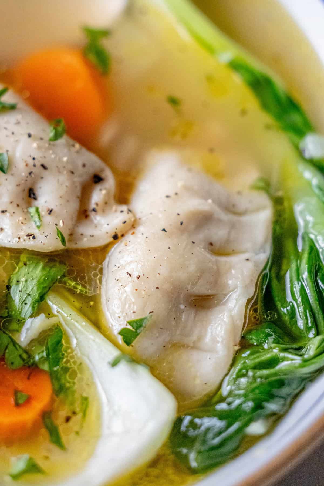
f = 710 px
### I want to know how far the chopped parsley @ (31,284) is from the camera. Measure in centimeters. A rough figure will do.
about 19cm

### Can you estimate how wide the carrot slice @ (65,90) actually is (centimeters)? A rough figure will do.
about 2cm

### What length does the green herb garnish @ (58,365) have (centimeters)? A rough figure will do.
about 2cm

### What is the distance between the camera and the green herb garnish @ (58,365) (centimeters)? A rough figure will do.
about 18cm

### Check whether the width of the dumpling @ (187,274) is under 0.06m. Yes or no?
yes

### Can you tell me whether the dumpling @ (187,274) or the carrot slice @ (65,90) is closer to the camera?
the dumpling

